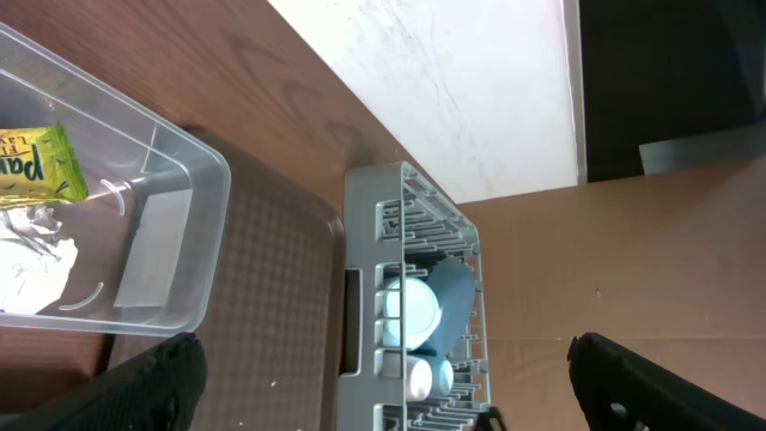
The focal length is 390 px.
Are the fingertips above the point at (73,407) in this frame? yep
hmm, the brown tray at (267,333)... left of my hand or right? left
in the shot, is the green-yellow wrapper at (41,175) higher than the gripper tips yep
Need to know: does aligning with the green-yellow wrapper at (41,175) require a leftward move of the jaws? yep
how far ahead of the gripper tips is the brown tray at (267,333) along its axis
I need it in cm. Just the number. 26.2
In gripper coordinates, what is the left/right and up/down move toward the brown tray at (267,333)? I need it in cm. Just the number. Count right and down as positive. -13.3, 23.8
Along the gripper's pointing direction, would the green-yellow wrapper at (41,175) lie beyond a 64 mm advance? yep
